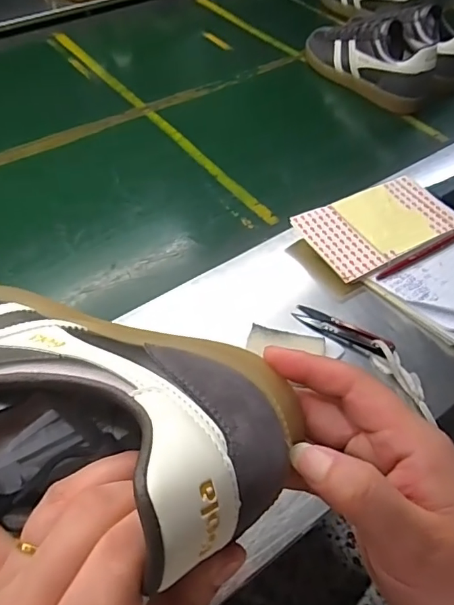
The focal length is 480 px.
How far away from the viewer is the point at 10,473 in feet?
0.632

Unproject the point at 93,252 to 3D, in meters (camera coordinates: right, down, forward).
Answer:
(-0.166, -0.062, 0.594)

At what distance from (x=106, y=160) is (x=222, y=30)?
533 millimetres

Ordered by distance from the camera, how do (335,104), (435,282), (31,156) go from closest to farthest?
(435,282), (31,156), (335,104)

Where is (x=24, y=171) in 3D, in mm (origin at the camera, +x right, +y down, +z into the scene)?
(-290, -188, 684)

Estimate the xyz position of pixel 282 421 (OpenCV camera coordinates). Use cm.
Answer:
(2.2, 4.7, 19.3)

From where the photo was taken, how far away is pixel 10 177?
0.674 metres

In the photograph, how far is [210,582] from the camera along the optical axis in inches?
6.21

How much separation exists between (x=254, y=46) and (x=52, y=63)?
1.411ft

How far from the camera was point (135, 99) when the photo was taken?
823 mm

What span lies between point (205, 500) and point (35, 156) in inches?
27.01

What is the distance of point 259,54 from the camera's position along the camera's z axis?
985 mm

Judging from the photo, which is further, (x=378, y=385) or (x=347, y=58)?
(x=347, y=58)

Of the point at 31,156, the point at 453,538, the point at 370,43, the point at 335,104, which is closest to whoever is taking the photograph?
the point at 453,538

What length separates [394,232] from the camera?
56.9 centimetres

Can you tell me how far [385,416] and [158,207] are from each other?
51.9 cm

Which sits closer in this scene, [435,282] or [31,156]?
[435,282]

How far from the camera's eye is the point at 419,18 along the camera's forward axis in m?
0.841

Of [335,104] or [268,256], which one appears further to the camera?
[335,104]

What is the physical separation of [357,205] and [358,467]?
1.520ft

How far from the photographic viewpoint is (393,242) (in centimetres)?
55.9

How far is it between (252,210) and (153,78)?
0.702m

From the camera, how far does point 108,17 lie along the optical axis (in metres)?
1.092
